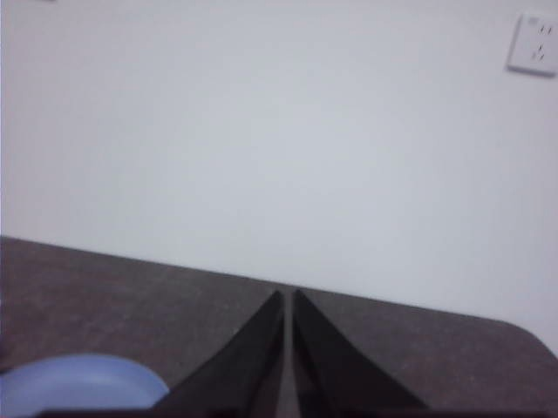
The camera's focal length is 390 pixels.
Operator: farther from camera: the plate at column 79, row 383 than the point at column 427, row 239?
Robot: No
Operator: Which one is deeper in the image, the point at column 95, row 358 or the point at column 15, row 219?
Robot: The point at column 15, row 219
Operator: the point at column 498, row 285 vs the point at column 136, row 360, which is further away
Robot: The point at column 498, row 285
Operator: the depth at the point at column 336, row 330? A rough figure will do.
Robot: 93 millimeters
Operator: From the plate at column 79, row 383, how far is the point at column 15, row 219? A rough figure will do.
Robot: 492 millimeters
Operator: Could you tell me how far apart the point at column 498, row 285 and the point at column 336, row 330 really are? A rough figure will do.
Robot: 800 millimeters
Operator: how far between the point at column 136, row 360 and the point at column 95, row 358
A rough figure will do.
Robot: 64 millimeters
